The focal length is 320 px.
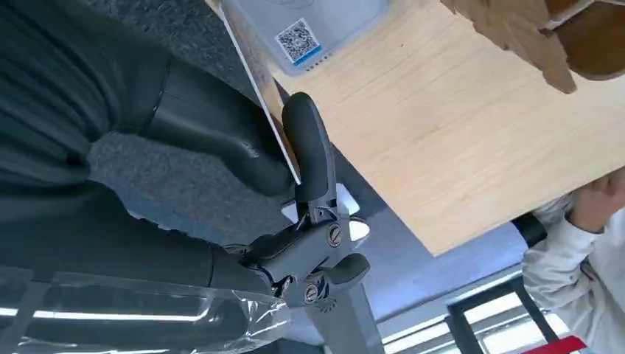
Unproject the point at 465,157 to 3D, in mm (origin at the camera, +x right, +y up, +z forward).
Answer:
(183, 27, 383)

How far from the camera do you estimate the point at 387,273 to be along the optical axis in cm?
238.3

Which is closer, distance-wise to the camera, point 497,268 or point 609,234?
point 609,234

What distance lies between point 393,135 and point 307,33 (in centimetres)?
16.0

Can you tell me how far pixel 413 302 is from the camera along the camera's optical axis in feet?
9.795

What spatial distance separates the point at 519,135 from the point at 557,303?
651 mm

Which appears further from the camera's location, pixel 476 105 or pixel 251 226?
pixel 251 226

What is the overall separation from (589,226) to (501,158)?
18.74 inches

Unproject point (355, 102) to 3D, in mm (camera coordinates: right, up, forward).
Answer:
(38, 70, 288)

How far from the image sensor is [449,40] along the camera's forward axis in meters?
0.263

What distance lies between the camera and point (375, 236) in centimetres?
194.0

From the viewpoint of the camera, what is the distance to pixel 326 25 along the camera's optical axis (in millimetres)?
203

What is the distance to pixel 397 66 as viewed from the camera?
27.1 centimetres

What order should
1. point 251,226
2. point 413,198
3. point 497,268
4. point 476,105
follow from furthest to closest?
1. point 497,268
2. point 251,226
3. point 413,198
4. point 476,105

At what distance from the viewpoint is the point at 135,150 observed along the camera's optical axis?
45.30 inches

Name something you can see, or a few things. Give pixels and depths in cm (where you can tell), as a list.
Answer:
- thin card [257, 74]
- sensor [309, 30]: 20.3 cm

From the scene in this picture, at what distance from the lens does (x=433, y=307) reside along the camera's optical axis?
3.096 metres

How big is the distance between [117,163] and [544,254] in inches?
54.33
